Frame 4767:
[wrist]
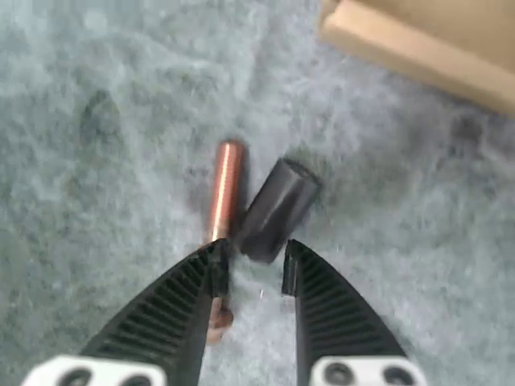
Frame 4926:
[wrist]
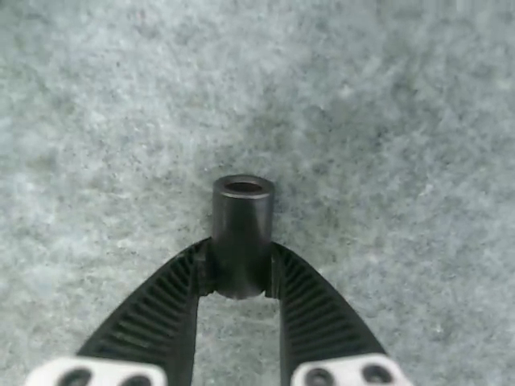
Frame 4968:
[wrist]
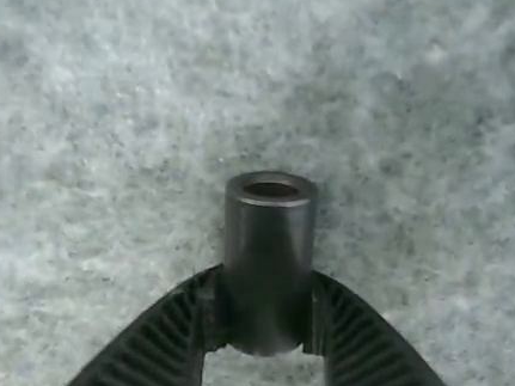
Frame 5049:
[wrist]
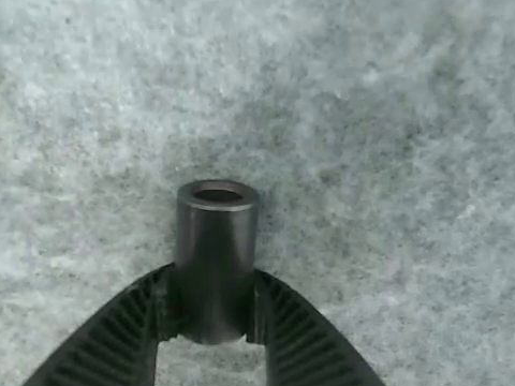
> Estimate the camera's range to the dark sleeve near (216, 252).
It's 10.6 cm away.
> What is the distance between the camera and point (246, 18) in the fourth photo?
It's 11.3 cm away.
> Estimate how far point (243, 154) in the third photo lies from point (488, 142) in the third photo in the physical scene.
Roughly 5.5 cm in a straight line.
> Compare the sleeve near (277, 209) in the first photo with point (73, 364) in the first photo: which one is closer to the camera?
I'd say point (73, 364) in the first photo.
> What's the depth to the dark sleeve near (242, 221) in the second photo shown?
About 10.7 cm.
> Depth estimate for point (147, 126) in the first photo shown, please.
About 13.6 cm.
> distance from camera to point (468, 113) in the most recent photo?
11.9 cm or so.
